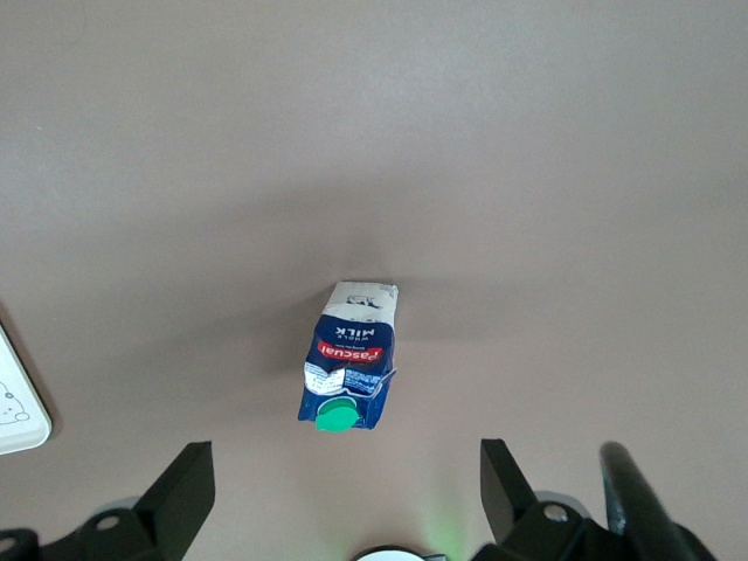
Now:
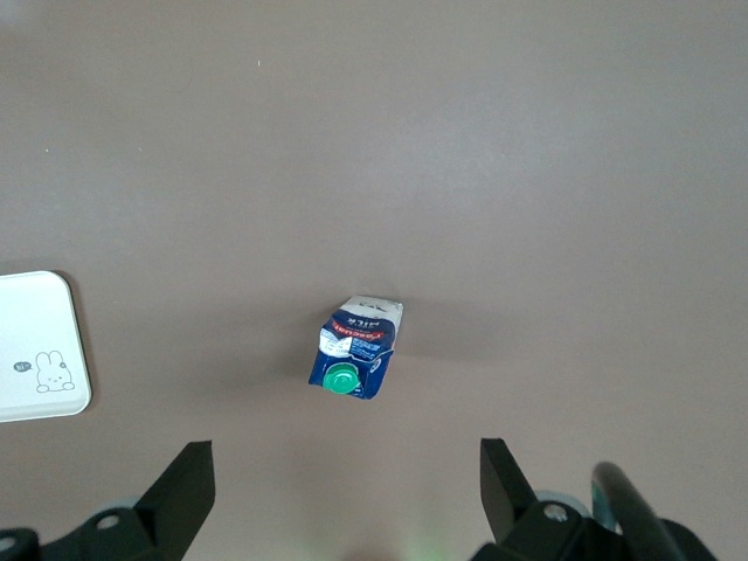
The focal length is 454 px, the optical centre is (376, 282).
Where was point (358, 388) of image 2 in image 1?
[358, 422]
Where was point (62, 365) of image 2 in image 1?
[8, 395]
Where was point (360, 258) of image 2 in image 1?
[340, 238]
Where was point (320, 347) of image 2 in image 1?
[307, 384]
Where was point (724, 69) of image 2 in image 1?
out of view
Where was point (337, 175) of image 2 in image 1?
[299, 138]
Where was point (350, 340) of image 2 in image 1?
[342, 373]
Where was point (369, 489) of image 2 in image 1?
[379, 479]
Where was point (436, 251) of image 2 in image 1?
[431, 220]
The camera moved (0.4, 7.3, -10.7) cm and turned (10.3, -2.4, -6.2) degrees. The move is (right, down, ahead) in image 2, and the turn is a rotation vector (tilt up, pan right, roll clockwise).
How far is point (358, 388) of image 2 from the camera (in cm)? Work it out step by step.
In image 1: (358, 422)
Lens distortion: small
Corrected for the turn = (358, 422) rotated by (-10.3, 2.4, 6.2) degrees = (356, 515)
Parallax in y = 515 - 388 = 127 px
Pixels from centre = 515 - 282 = 233 px
Depth = (focal length × move down - pixels from centre × move ahead) / parallax = (454 × 7.3 - 233 × (-10.7)) / 127 = (3314.2 - (-2493.1)) / 127 = 5807.3 / 127 = 45.7 cm
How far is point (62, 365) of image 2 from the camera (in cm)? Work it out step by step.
In image 1: (8, 395)
Lens distortion: small
Corrected for the turn = (8, 395) rotated by (-10.3, 2.4, 6.2) degrees = (5, 439)
Parallax in y = 439 - 365 = 74 px
Pixels from centre = 439 - 282 = 157 px
Depth = (focal length × move down - pixels from centre × move ahead) / parallax = (454 × 7.3 - 157 × (-10.7)) / 74 = (3314.2 - (-1679.9)) / 74 = 4994.1 / 74 = 67.5 cm
